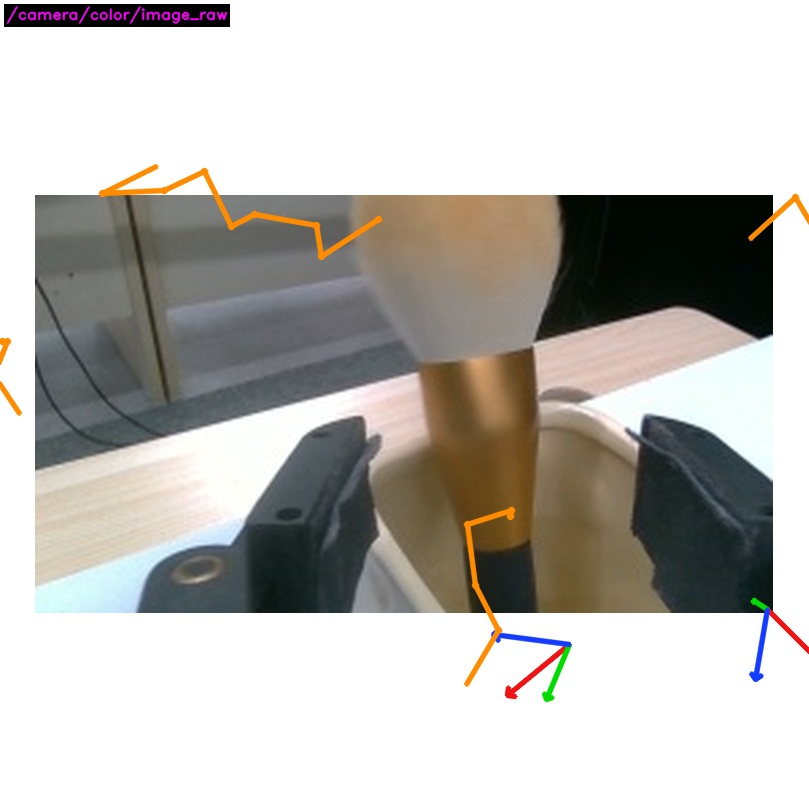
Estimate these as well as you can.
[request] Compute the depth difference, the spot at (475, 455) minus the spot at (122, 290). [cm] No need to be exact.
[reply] -115 cm
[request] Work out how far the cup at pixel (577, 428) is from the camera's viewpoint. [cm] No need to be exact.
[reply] 16 cm
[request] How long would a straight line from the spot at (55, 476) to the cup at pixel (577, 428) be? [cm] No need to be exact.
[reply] 27 cm
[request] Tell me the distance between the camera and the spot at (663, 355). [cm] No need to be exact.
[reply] 47 cm
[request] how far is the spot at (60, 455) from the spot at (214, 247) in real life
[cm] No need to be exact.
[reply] 54 cm
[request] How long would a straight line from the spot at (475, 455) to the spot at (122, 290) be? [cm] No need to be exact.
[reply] 131 cm
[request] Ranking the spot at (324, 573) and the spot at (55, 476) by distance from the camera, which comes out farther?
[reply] The spot at (55, 476)
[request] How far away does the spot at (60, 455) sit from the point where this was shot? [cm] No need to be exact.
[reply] 126 cm
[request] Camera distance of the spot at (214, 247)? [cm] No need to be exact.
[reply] 132 cm
